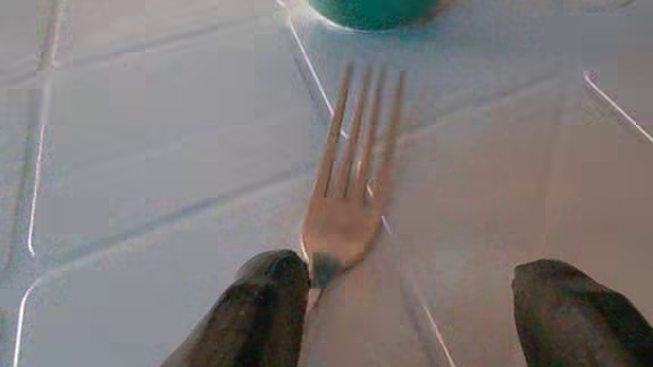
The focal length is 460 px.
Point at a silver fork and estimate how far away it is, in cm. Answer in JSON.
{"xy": [342, 224], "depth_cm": 13.7}
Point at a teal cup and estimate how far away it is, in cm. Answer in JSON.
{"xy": [369, 5], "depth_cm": 17.7}
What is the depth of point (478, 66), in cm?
19.2
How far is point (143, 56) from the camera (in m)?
0.203
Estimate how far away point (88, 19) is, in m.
0.226
